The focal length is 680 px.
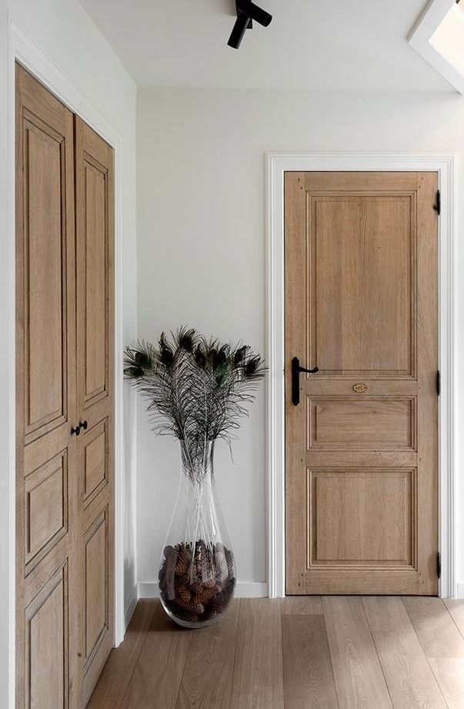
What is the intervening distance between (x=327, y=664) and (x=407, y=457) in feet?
3.63

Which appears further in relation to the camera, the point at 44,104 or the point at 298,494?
the point at 298,494

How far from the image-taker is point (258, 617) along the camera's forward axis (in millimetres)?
3203

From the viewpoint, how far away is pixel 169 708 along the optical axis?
8.04 ft

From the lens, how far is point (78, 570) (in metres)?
2.38

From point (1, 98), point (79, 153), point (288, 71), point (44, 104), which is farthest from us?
point (288, 71)

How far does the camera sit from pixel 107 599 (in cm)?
282

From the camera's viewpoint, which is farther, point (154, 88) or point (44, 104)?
point (154, 88)

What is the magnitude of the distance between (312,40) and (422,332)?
1470mm

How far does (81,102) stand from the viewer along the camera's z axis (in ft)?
7.78

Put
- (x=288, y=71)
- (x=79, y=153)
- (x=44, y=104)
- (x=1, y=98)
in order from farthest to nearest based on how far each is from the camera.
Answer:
(x=288, y=71), (x=79, y=153), (x=44, y=104), (x=1, y=98)

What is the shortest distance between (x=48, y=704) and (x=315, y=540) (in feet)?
5.63

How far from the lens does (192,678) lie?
266cm

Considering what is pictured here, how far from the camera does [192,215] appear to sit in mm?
3363

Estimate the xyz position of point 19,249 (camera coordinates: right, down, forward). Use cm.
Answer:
(-56, -28, 179)

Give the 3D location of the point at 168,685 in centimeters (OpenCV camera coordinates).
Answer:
(-25, 127, 261)

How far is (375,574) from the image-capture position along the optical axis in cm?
343

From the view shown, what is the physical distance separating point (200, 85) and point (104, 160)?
83 cm

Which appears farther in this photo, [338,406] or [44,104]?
[338,406]

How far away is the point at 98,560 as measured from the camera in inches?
106

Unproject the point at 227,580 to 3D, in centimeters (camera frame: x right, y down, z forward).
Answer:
(-2, 102, 307)

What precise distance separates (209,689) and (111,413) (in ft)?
3.78

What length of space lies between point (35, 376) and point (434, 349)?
2136 mm
